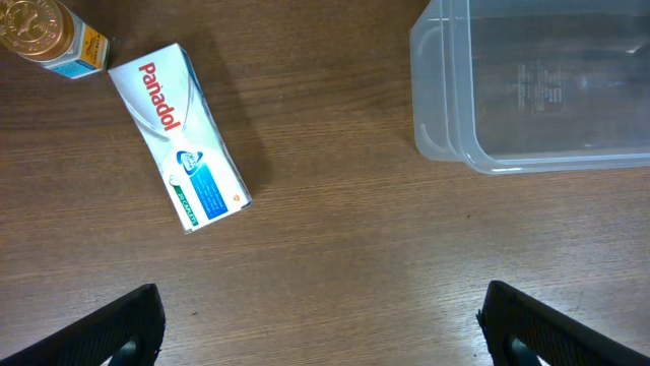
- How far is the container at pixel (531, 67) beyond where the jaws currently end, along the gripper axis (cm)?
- Only counting the approach direction, the container at pixel (531, 67) is forward of the fingertip plane by 22.1 centimetres.
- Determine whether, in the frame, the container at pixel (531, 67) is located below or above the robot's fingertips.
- In the frame, the container at pixel (531, 67) is above the robot's fingertips.
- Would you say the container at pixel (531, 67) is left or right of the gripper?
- Horizontally, the container at pixel (531, 67) is offset from the gripper to the right.
